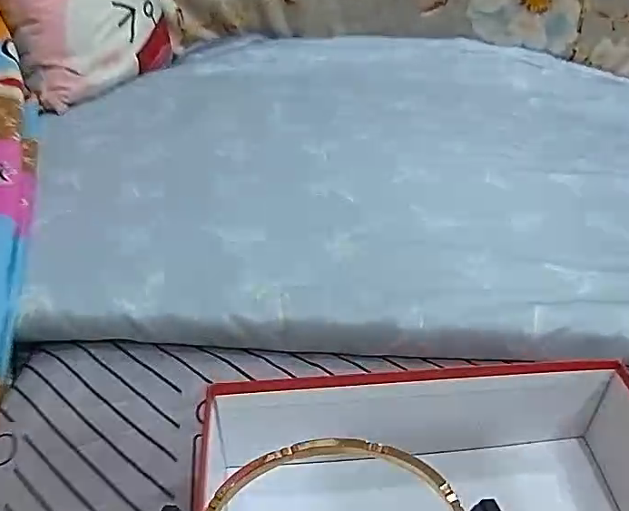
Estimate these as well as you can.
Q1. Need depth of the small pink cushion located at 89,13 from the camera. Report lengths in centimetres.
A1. 73.1 cm

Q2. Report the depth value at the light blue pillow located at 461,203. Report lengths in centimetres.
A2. 49.3 cm

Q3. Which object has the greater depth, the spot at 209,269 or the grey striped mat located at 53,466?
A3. the spot at 209,269

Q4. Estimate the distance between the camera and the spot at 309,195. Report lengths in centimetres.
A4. 48.9 cm

